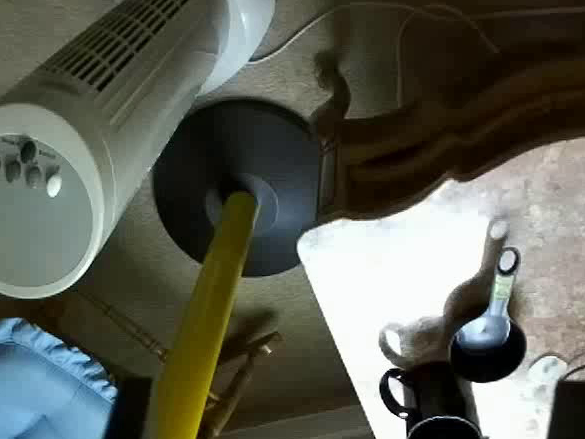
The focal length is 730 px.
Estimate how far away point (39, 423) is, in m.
1.22
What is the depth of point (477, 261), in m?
0.78
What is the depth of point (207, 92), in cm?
128.5
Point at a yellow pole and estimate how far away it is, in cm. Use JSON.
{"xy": [181, 391], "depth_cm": 88.5}
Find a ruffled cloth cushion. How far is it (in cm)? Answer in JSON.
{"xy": [34, 388], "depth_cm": 114.4}
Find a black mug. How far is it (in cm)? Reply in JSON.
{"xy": [443, 433], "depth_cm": 84.0}
